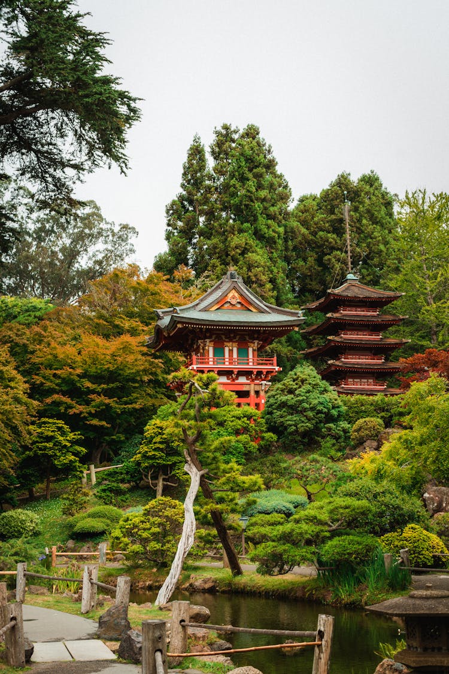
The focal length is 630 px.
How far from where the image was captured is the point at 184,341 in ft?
88.6

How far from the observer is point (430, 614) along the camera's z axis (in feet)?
22.2

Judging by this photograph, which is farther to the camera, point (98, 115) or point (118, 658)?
point (98, 115)

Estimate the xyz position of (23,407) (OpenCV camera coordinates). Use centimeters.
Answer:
(-529, 184, 1666)

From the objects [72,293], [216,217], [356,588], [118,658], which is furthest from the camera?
[72,293]

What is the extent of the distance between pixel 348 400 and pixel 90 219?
2654 centimetres

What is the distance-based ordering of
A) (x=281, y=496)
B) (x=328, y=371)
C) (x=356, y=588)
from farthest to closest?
1. (x=328, y=371)
2. (x=281, y=496)
3. (x=356, y=588)

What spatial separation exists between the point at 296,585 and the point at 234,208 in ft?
84.9

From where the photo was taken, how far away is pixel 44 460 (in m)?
20.9

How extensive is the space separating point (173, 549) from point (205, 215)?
83.1ft

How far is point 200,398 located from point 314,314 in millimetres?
26980

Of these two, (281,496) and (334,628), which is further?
(281,496)

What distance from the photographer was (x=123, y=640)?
712 centimetres

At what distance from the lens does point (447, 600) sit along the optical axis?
6922 mm

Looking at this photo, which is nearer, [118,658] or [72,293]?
[118,658]

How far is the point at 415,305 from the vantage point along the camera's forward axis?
3331cm

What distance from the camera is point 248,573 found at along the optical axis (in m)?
14.7

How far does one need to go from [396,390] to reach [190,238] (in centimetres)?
1577

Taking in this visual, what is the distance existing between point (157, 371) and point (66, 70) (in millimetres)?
16263

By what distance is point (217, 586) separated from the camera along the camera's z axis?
14.2 m

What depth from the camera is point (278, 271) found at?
1383 inches

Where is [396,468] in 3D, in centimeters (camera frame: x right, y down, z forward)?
(360, 274, 1328)

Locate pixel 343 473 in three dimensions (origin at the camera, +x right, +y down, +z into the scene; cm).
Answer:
(329, 377, 1755)
